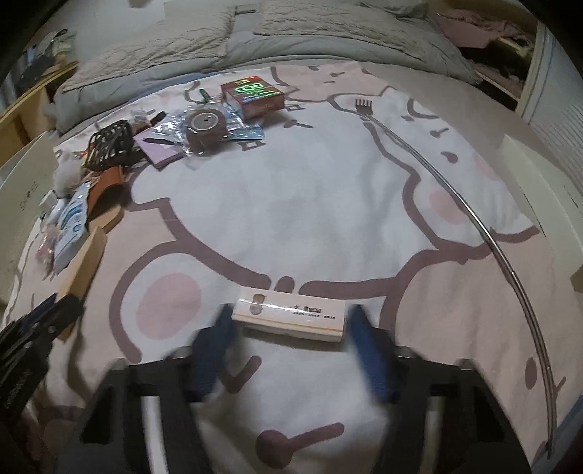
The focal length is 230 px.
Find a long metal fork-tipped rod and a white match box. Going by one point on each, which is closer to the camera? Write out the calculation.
Long metal fork-tipped rod: at (363, 106), depth ≈ 26.5 cm
White match box: at (264, 310), depth ≈ 10.2 cm
Depths: 10.2 < 26.5
Answer: white match box
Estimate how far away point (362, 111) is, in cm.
26.0
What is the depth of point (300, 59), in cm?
55.4
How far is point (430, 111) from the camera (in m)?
0.247
